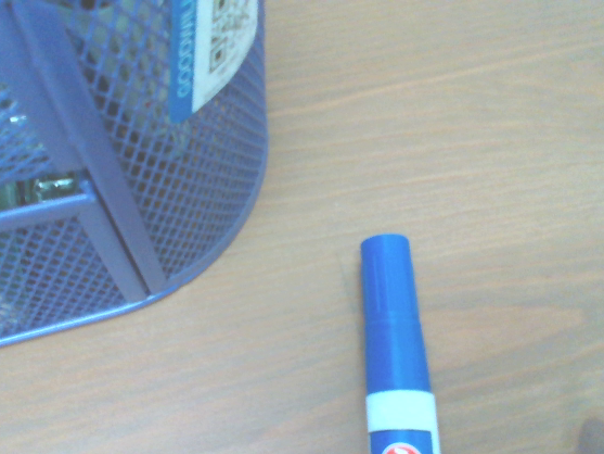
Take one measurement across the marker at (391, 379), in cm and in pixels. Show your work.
Physical size ≈ 1.4 cm
Edges: (366, 382), (429, 376)
Size in the image = sqrt((429 - 366)^2 + (382 - 376)^2) = 63 px
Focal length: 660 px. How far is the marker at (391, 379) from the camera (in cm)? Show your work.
Distance from the camera = focal length * physical size / size in the image = 660 * 1.4 / 63 = 14.7 cm
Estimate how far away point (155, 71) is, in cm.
10.3
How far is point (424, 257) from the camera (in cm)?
18.1
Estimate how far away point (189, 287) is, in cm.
17.9
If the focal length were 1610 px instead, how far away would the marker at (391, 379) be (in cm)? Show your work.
Distance from the camera = focal length * physical size / size in the image = 1610 * 1.4 / 63 = 35.8 cm
